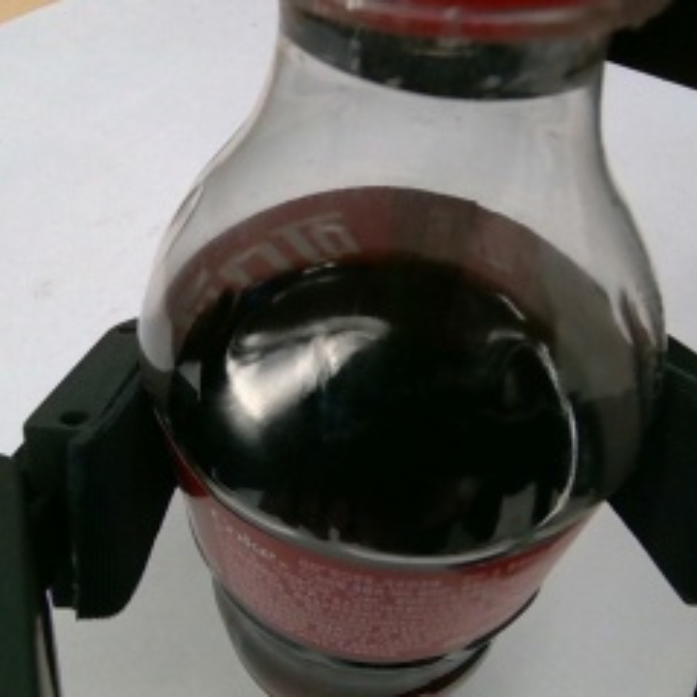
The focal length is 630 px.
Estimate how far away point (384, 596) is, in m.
0.07
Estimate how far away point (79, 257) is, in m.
0.28
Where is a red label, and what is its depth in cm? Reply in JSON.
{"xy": [373, 614], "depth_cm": 7.7}
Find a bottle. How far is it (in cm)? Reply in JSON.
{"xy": [405, 318], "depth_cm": 6.3}
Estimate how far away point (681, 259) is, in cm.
30.8
